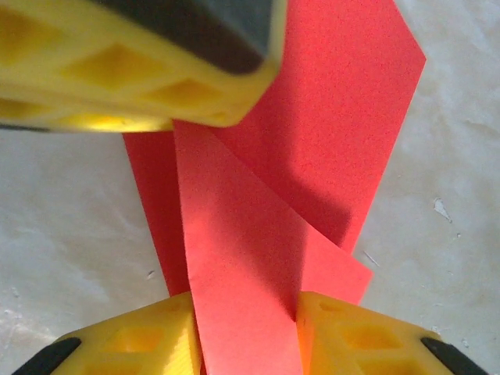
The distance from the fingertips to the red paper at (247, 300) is 0.2 in.
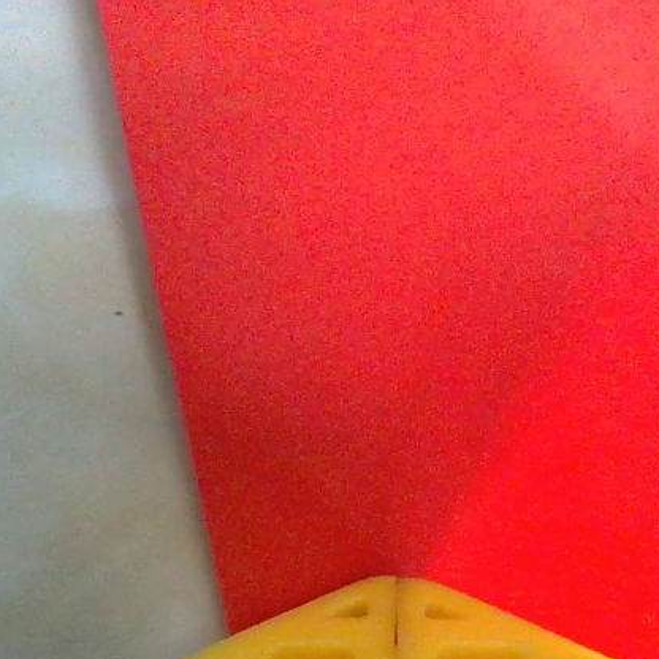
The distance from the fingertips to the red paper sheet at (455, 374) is 1.4 in.
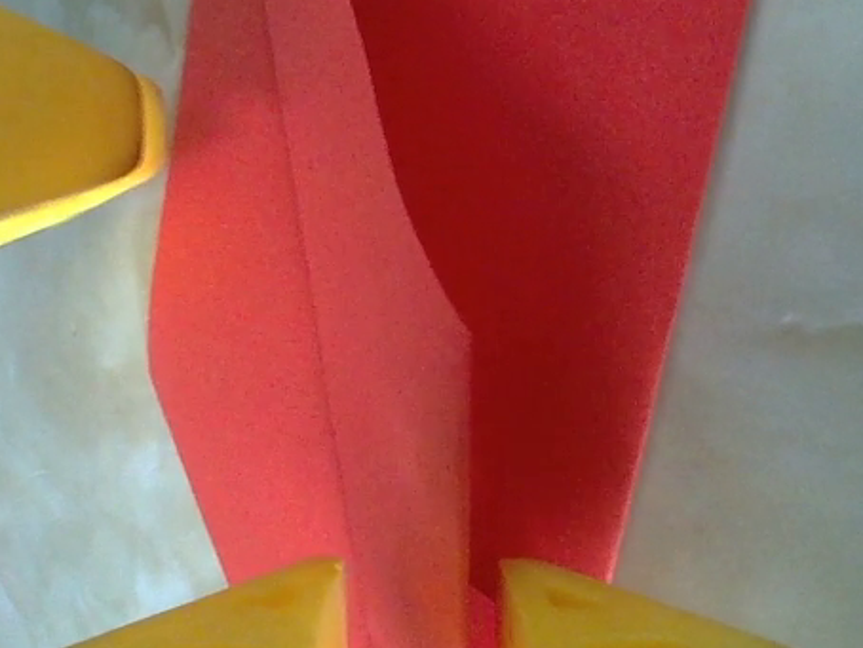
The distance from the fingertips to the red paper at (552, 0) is 3.0 in.
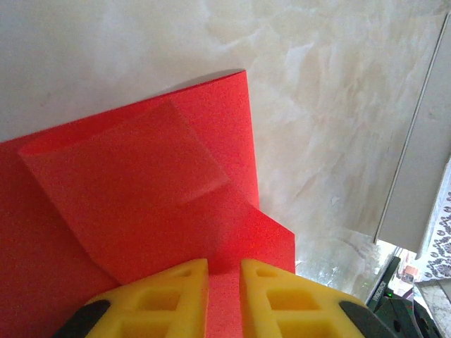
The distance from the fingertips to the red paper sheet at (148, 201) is 1.6 in.
